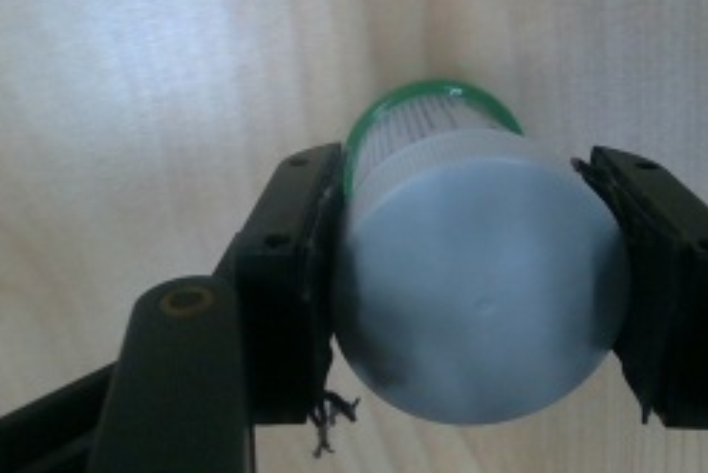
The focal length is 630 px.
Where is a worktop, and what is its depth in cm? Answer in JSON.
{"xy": [84, 41], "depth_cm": 13.5}
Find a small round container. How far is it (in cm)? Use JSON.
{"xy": [471, 285], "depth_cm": 7.7}
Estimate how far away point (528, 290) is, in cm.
7.8
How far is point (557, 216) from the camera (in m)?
0.08
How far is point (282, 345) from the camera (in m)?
0.07
